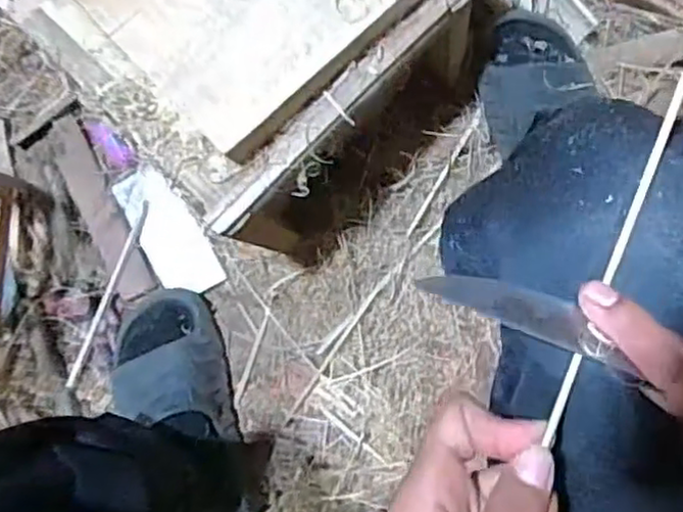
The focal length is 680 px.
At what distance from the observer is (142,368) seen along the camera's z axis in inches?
30.68

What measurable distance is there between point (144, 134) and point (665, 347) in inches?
17.96

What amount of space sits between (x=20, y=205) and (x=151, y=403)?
0.282 metres

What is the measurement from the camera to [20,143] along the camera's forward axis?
0.860 meters

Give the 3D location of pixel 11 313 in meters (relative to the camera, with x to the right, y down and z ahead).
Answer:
(-0.359, 0.059, 0.852)

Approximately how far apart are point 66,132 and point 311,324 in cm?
36.0

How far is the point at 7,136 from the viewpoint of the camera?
858 mm

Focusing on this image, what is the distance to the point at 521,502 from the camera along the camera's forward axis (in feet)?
0.806

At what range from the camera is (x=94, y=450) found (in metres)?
0.470

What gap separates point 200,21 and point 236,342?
39.5 centimetres

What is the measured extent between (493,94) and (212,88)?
1.002 feet

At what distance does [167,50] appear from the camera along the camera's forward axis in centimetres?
53.7

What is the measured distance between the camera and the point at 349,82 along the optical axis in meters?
0.550

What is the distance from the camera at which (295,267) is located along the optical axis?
781mm

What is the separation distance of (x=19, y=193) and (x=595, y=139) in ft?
2.429

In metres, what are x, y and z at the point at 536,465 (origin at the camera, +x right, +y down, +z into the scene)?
(0.074, 0.079, 0.256)

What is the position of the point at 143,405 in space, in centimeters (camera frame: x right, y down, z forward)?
(-19.3, 14.8, 75.8)

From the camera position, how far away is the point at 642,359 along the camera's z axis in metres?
0.239
